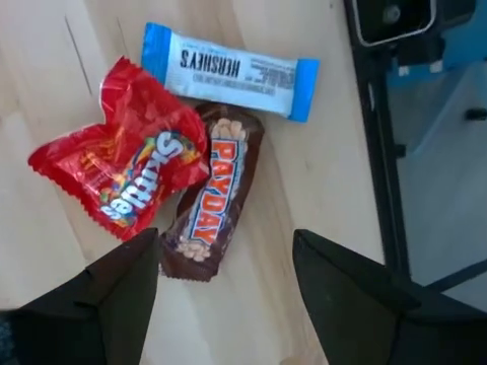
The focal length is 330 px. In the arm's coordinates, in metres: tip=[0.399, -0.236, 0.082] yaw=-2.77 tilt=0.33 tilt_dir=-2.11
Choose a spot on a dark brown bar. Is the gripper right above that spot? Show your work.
Dark brown bar: at (212, 198)
Going straight down, the gripper lands at: (185, 205)
Gap right in the picture ≈ 0.013 m
Gap up in the picture ≈ 0.005 m
Picture right, in the arm's axes = (cos(yaw), sin(yaw)) = (cos(-2.77), sin(-2.77)) = (-0.932, -0.363)
Picture up, in the arm's axes = (-sin(yaw), cos(yaw)) = (0.363, -0.932)
Move = gap right × picture right + gap up × picture up = 0.013 × (-0.932, -0.363) + 0.005 × (0.363, -0.932) = (-0.010, -0.009) m
Target = tip + move = (0.399, -0.236) + (-0.010, -0.009) = (0.389, -0.245) m
Distance to move = √((-0.010)² + (-0.009)²) = 0.013 m
Lined up (within 0.02 m)? 0.013 < 0.02, so yes
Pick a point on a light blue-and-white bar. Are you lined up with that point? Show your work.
Light blue-and-white bar: at (230, 71)
Going straight down, the gripper lands at: (185, 205)
Gap right in the picture ≈ 0.026 m
Gap up in the picture ≈ 0.068 m
Picture right, in the arm's axes = (cos(yaw), sin(yaw)) = (cos(-2.77), sin(-2.77)) = (-0.932, -0.363)
Picture up, in the arm's axes = (-sin(yaw), cos(yaw)) = (0.363, -0.932)
Move = gap right × picture right + gap up × picture up = 0.026 × (-0.932, -0.363) + 0.068 × (0.363, -0.932) = (0.000, -0.073) m
Target = tip + move = (0.399, -0.236) + (0.000, -0.073) = (0.399, -0.309) m
Distance to move = √(0.000² + (-0.073)²) = 0.073 m
Lined up (within 0.02 m)? 0.073 ≥ 0.02, so no
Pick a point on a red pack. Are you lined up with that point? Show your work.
Red pack: at (125, 171)
Going straight down, the gripper lands at: (185, 205)
Gap right in the picture ≈ -0.030 m
Gap up in the picture ≈ 0.019 m
Picture right, in the arm's axes = (cos(yaw), sin(yaw)) = (cos(-2.77), sin(-2.77)) = (-0.932, -0.363)
Picture up, in the arm's axes = (-sin(yaw), cos(yaw)) = (0.363, -0.932)
Move = gap right × picture right + gap up × picture up = -0.030 × (-0.932, -0.363) + 0.019 × (0.363, -0.932) = (0.035, -0.007) m
Target = tip + move = (0.399, -0.236) + (0.035, -0.007) = (0.434, -0.243) m
Distance to move = √(0.035² + (-0.007)²) = 0.036 m
Lined up (within 0.02 m)? 0.036 ≥ 0.02, so no
